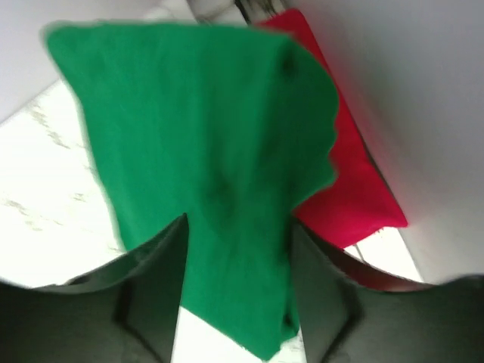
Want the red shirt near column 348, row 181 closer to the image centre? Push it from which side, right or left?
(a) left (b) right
(b) right

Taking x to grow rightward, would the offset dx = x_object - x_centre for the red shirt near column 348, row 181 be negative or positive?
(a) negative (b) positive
(b) positive

